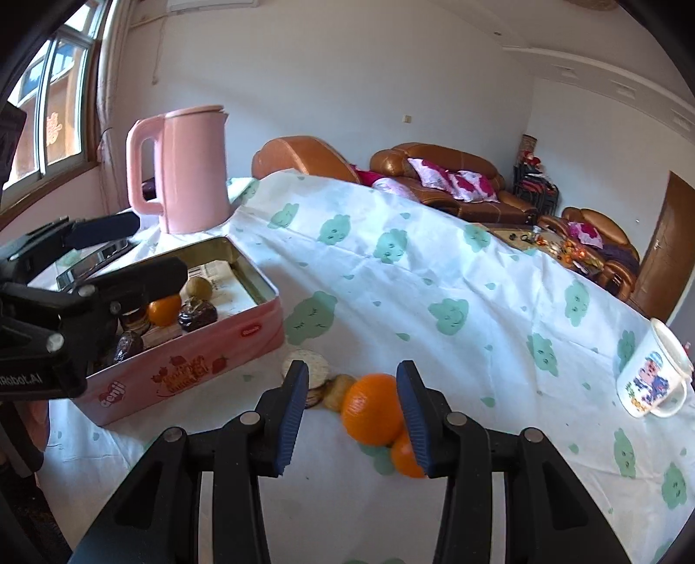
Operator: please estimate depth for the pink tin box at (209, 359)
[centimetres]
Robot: 17.2 centimetres
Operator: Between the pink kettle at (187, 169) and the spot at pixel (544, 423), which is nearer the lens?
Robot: The spot at pixel (544, 423)
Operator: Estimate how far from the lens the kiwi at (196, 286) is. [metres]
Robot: 0.237 metres
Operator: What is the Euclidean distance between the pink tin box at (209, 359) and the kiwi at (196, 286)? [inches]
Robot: 3.9 inches
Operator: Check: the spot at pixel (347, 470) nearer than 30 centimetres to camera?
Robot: Yes
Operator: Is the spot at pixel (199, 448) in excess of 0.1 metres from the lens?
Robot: No
